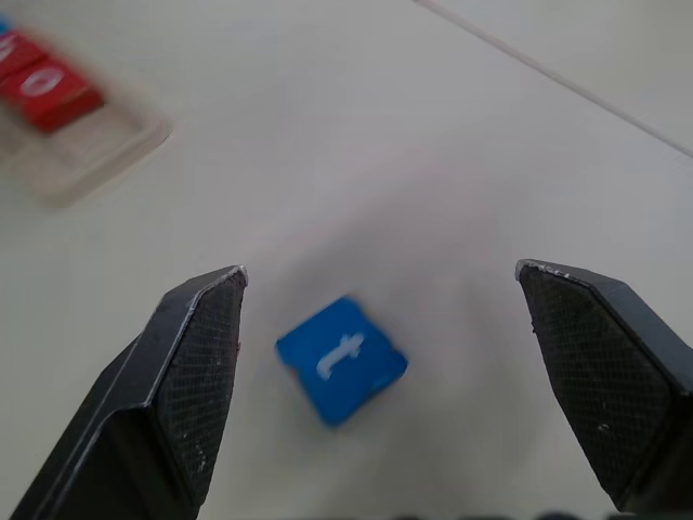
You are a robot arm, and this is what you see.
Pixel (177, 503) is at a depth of 0.064 metres.
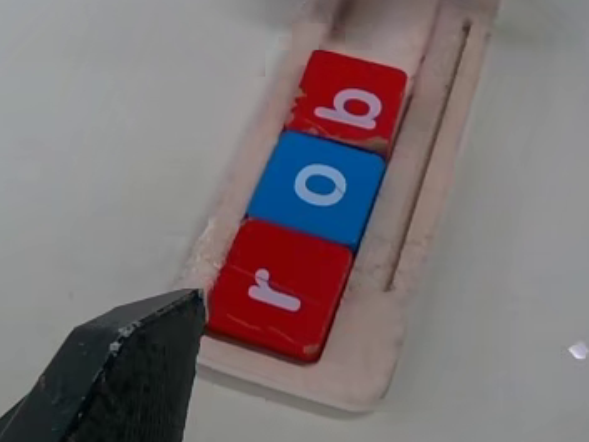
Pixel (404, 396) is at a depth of 0.164 metres.
